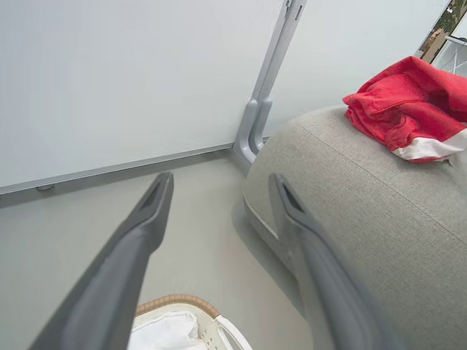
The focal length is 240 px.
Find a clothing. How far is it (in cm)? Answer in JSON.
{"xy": [432, 110], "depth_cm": 33.4}
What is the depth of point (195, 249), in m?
0.55
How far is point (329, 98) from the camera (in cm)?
96.4
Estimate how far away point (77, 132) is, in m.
0.48
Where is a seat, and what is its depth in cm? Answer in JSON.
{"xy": [389, 228], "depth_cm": 32.7}
